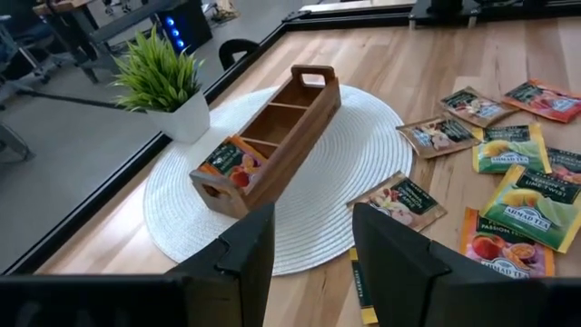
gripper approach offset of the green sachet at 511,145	8 in
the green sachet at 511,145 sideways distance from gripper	9 in right
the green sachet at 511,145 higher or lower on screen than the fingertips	higher
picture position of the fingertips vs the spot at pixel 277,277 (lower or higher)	higher
